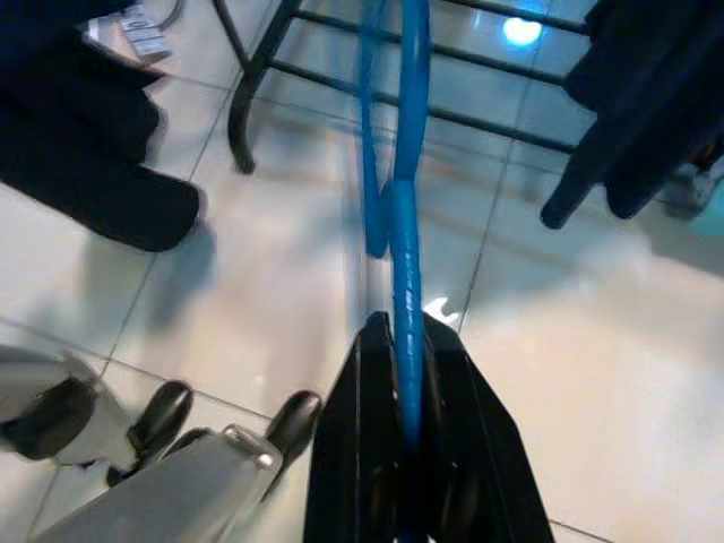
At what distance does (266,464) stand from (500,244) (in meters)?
0.55

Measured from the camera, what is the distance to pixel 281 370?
0.77m

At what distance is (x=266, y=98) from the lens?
37.88 inches

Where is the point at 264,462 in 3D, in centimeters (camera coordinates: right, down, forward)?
(-11.5, 22.2, 51.6)

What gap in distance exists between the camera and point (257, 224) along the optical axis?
87.0 centimetres

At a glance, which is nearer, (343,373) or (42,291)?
(343,373)

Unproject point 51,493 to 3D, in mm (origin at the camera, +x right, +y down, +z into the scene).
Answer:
(-513, 370, 737)

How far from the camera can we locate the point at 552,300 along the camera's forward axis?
0.80m

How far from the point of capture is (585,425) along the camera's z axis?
0.73m

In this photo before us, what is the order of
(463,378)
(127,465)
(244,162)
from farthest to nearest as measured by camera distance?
(244,162)
(127,465)
(463,378)

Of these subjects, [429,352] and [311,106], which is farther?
[311,106]

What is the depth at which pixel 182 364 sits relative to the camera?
78.6 cm

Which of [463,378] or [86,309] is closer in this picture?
[463,378]

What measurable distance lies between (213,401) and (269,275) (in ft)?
0.78

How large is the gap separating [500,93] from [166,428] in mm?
876

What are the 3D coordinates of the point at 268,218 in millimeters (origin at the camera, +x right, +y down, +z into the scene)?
(-184, -93, 870)

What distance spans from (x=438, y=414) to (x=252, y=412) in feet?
2.43

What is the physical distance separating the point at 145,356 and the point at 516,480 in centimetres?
85.2

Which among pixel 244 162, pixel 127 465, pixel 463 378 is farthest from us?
pixel 244 162

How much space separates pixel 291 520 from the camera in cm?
69.1

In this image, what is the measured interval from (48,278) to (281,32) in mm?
640

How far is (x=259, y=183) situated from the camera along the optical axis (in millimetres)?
897

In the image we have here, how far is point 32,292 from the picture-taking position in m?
0.85
